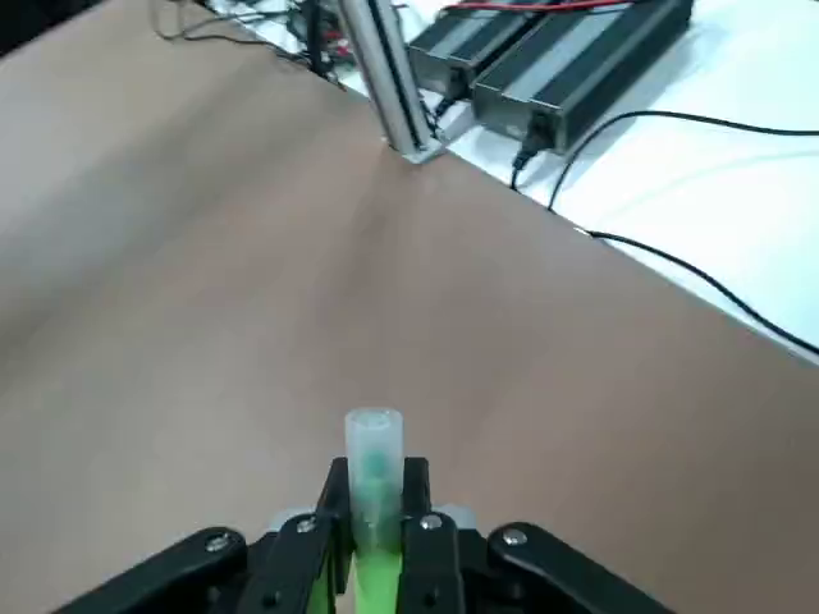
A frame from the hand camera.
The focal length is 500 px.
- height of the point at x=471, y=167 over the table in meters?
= 0.000
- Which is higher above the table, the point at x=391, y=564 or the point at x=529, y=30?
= point at x=391, y=564
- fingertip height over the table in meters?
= 0.203
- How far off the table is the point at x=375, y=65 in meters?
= 0.115
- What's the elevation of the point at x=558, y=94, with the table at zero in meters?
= 0.055
